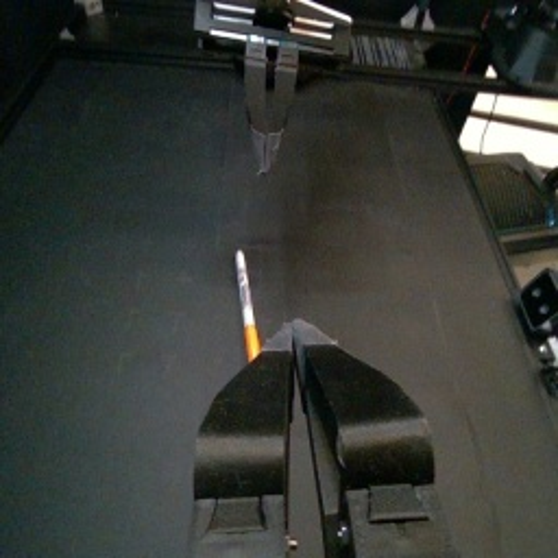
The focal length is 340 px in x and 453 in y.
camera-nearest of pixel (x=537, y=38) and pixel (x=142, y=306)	pixel (x=142, y=306)
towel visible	no
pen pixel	(x=247, y=301)
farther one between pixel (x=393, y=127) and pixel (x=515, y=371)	pixel (x=393, y=127)
